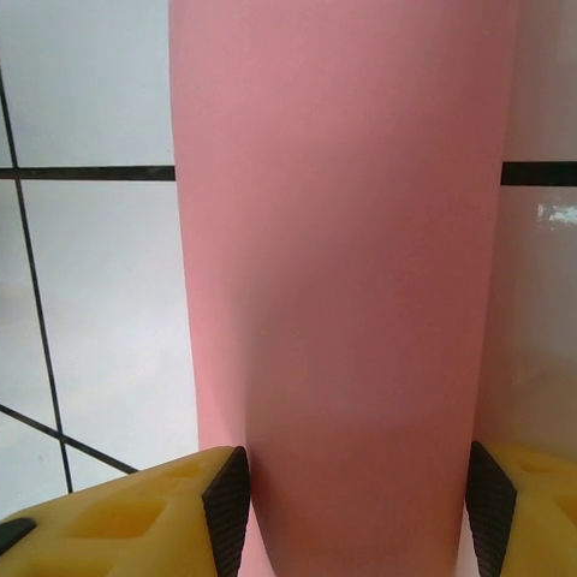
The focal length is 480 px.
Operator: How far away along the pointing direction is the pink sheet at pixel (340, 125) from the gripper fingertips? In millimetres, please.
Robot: 15 millimetres.
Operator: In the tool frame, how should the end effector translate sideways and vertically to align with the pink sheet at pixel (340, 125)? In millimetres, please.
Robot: Left 3 millimetres; up 62 millimetres.
